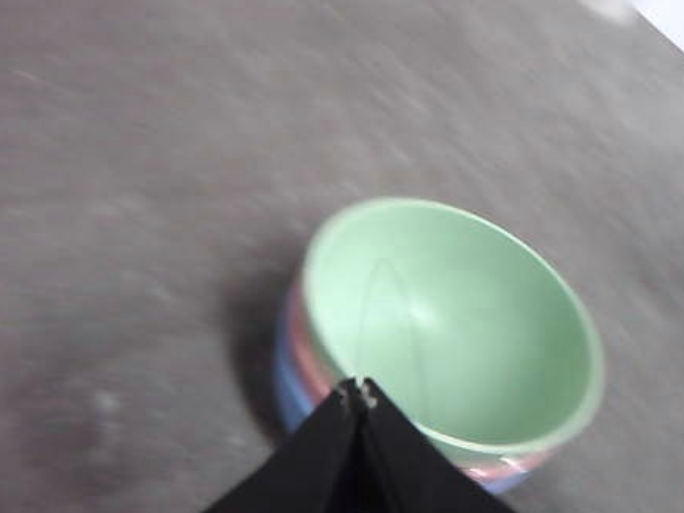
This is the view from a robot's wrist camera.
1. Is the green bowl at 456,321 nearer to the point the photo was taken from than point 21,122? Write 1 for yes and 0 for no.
1
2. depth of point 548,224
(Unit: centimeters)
Roughly 62.4 centimeters from the viewpoint.
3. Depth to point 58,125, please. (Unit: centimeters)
The camera is 49.9 centimeters from point 58,125.
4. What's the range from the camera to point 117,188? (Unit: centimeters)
Roughly 47.8 centimeters.
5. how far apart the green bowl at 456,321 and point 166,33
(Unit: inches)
It's about 14.7 inches.
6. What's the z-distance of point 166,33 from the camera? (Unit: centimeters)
Maybe 61.9 centimeters.
